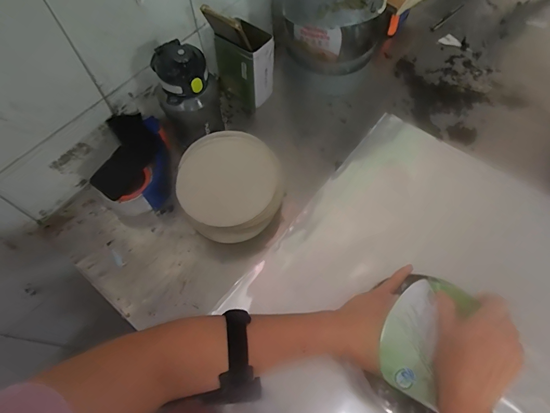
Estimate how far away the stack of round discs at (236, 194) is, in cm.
55.0
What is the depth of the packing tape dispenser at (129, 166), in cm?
57.9
